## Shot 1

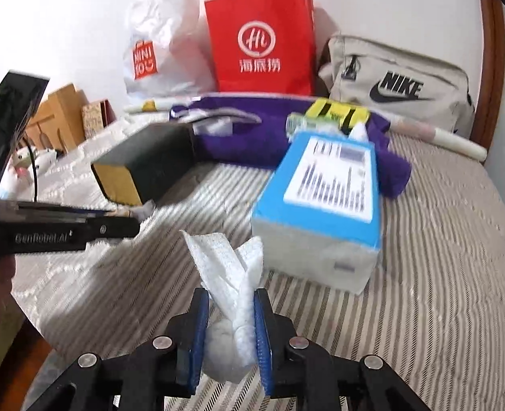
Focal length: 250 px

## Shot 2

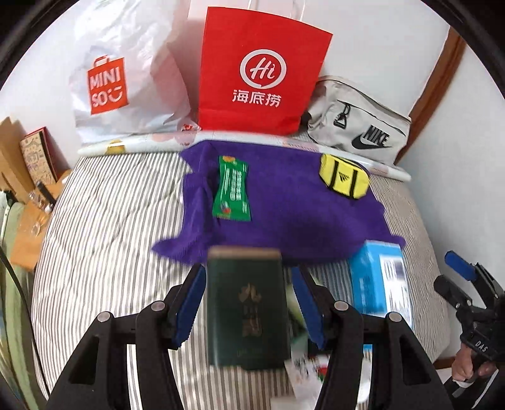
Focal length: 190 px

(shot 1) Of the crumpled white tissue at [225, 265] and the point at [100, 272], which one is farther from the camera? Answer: point at [100, 272]
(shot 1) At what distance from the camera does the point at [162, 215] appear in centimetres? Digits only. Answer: 25.7
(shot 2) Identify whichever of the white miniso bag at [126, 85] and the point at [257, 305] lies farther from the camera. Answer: white miniso bag at [126, 85]
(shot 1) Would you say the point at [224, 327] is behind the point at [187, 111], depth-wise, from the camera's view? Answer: no
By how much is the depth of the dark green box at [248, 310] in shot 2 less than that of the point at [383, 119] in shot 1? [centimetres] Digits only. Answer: 21.6
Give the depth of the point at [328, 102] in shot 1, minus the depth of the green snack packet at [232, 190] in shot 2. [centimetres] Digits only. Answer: 10.6
